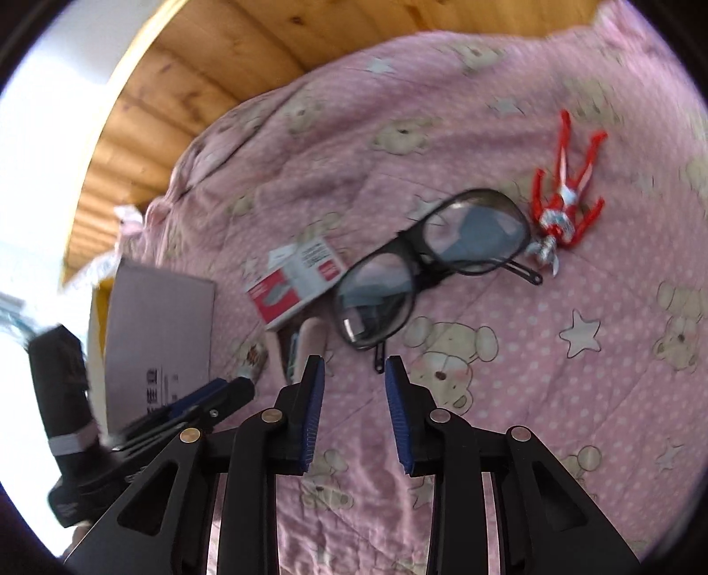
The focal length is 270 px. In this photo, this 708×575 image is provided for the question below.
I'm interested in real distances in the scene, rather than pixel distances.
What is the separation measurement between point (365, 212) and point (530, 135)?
0.472ft

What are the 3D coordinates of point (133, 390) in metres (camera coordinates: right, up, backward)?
(-0.204, -0.091, -0.183)

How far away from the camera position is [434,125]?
0.585ft

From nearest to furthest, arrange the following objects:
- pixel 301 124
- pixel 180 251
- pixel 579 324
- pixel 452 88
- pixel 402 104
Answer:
pixel 579 324
pixel 452 88
pixel 402 104
pixel 301 124
pixel 180 251

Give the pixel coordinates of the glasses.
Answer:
(425,270)

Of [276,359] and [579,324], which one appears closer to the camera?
[579,324]

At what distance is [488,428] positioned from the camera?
0.130 meters

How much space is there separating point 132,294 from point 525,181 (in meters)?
0.333

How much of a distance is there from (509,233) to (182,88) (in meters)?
0.370

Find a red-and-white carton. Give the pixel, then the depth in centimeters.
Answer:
(294, 283), 18.5 centimeters

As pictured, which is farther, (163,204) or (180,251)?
(163,204)

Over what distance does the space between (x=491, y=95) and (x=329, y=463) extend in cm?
31.7

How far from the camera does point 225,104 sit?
0.831 ft

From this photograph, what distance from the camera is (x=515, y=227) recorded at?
134mm

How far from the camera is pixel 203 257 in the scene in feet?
1.039

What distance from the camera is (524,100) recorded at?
14.3cm

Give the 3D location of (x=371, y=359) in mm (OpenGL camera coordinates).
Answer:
(14, -44, -177)

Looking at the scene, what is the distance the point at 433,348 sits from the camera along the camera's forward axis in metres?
0.158

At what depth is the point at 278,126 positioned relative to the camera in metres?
0.246
